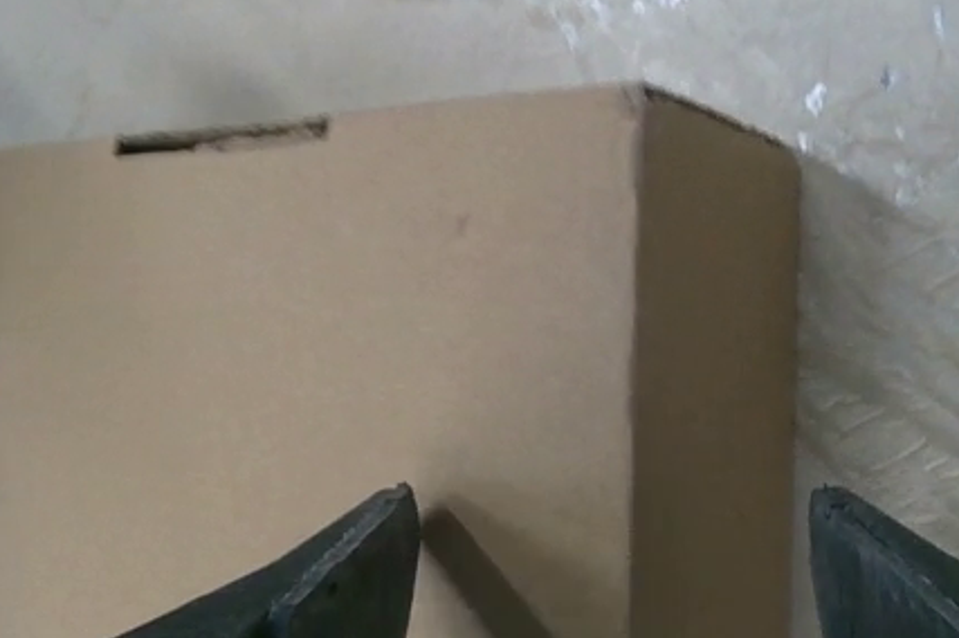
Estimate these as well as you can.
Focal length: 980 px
Determine how far the end effector tips are from the box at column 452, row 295.
0.04 m.

